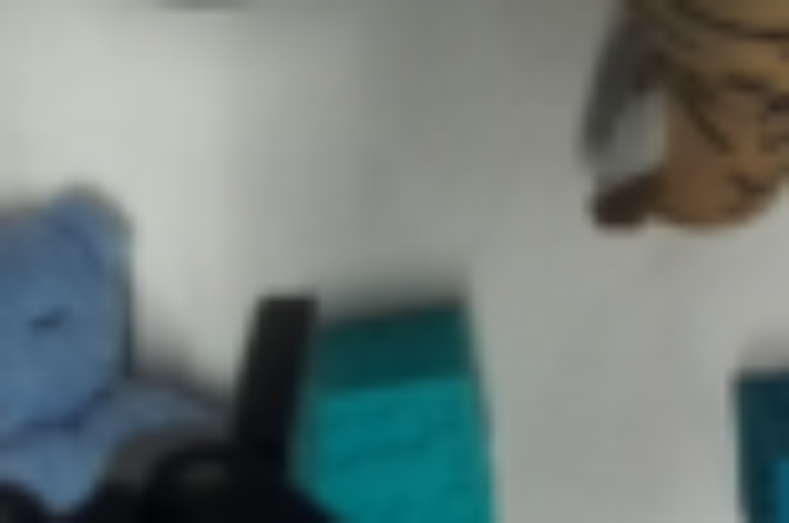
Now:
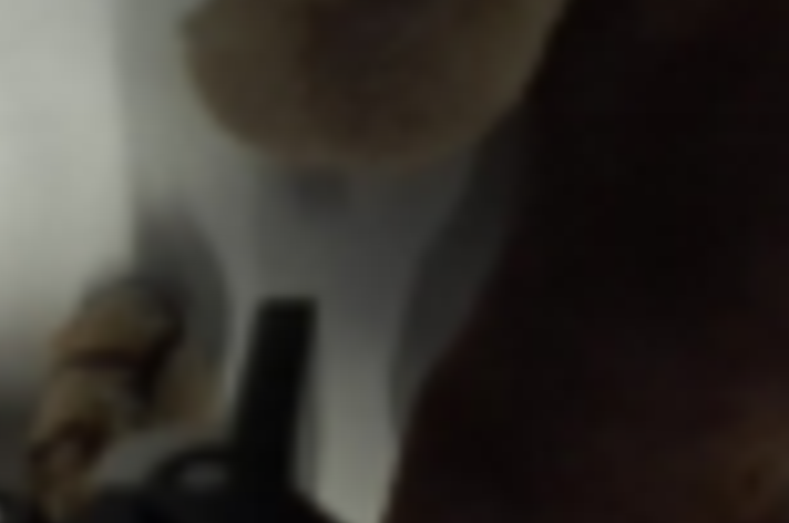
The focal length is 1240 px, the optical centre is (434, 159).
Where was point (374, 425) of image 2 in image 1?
out of view
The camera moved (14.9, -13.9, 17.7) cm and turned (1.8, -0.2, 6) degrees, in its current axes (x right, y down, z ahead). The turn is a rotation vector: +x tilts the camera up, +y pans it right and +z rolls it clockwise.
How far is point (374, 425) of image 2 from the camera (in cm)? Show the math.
Same point in image 1: out of view, so can't triangulate
Estimated depth ≈ 19.5 cm
